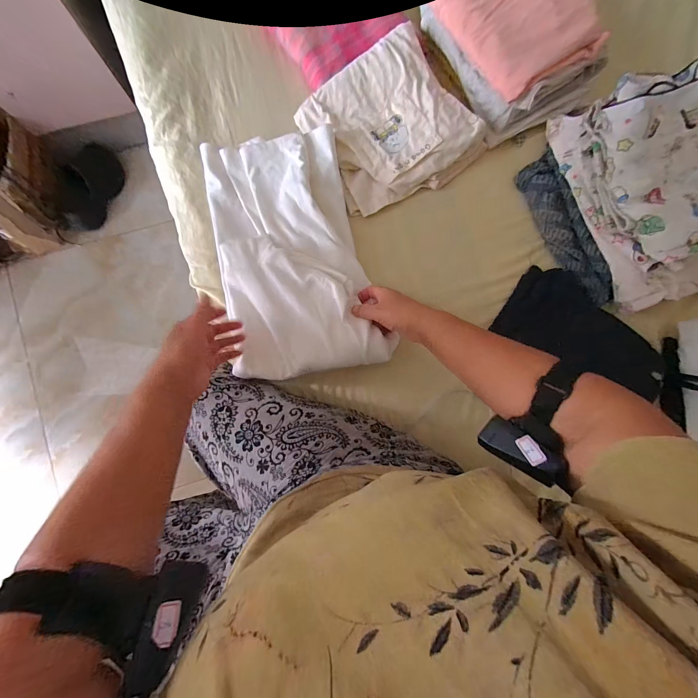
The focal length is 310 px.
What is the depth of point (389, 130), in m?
0.503
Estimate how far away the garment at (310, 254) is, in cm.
48.8
